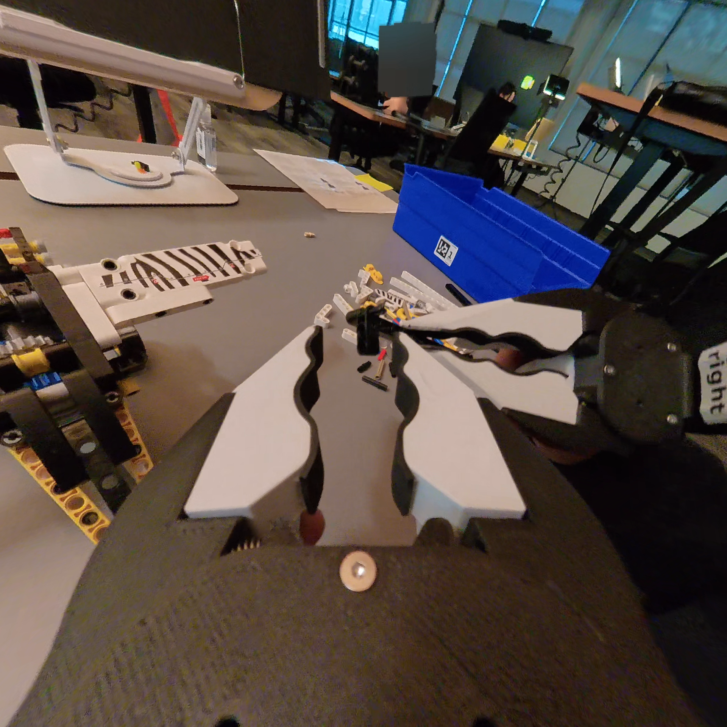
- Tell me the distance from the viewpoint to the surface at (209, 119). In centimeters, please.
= 46.9
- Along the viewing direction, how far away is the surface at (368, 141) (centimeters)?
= 240.1
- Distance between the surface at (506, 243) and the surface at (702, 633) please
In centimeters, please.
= 37.6
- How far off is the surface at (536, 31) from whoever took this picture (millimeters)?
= 4328
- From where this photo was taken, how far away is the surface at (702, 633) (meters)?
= 0.186
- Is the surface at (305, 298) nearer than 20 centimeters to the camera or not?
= no
